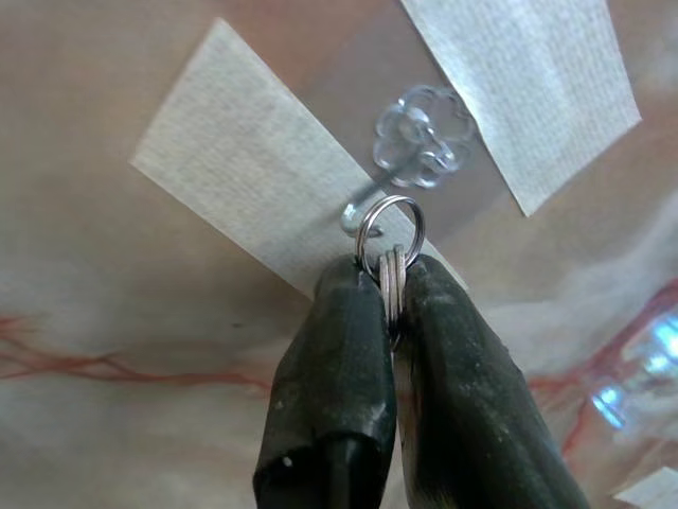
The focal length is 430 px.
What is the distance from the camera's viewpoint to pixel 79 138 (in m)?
0.081

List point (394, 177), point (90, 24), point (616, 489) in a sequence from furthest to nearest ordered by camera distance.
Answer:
point (616, 489) → point (394, 177) → point (90, 24)

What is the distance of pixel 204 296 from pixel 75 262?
30 millimetres

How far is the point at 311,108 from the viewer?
88 millimetres

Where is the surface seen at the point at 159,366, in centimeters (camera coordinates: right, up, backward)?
(-5.0, -3.2, -11.8)

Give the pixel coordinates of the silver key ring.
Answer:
[388, 226]

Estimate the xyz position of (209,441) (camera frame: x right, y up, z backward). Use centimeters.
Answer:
(-4.3, -6.4, -14.1)

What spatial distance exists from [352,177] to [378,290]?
2.6cm

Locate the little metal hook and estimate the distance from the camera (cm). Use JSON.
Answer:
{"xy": [351, 217], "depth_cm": 10.2}

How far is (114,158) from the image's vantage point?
0.084 meters

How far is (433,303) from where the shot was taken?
78 millimetres

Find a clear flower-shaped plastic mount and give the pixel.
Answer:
(424, 136)

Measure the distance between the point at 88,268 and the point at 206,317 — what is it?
0.098ft

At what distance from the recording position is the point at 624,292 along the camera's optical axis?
0.467 feet

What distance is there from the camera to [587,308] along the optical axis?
14.3 cm

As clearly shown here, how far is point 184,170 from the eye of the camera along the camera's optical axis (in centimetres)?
8.9

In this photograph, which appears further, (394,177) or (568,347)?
(568,347)

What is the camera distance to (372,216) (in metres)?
0.102

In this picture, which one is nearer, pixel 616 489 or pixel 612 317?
pixel 612 317
